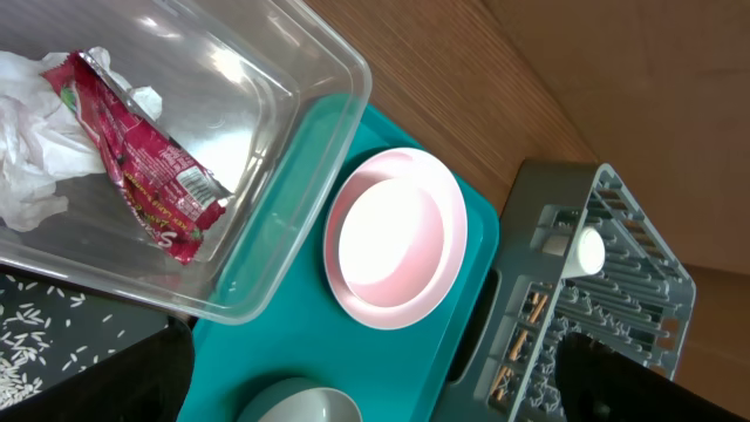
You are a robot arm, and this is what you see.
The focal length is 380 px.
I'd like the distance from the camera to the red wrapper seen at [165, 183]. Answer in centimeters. Around 25.8 cm.
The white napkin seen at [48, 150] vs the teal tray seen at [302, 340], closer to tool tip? The white napkin.
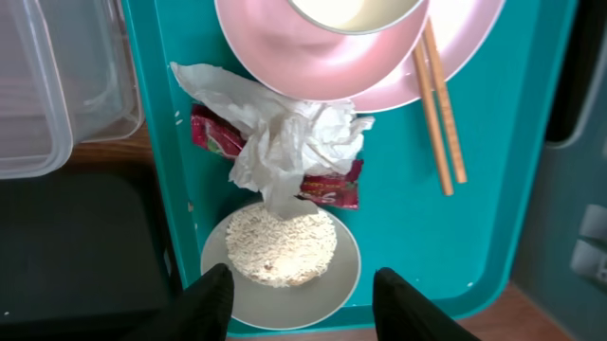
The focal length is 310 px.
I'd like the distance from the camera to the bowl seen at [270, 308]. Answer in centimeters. Around 26.3 cm.
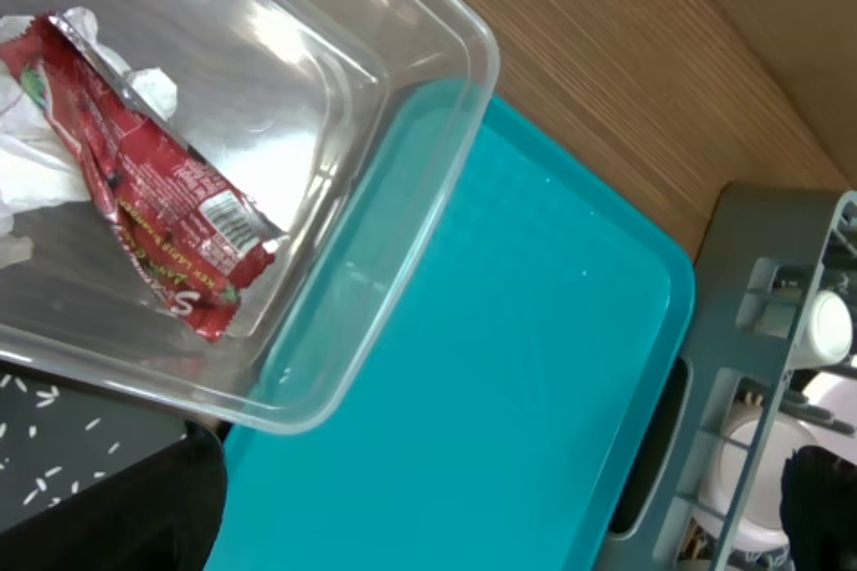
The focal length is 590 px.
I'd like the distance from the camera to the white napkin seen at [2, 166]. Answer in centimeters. Around 21.5 cm.
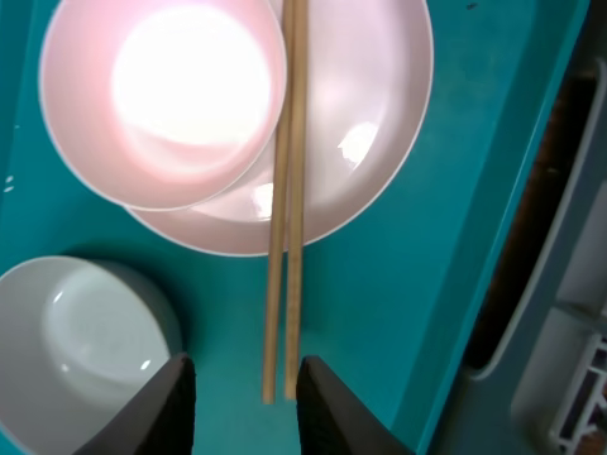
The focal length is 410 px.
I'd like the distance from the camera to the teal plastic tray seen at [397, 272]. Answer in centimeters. Around 22.3 cm.
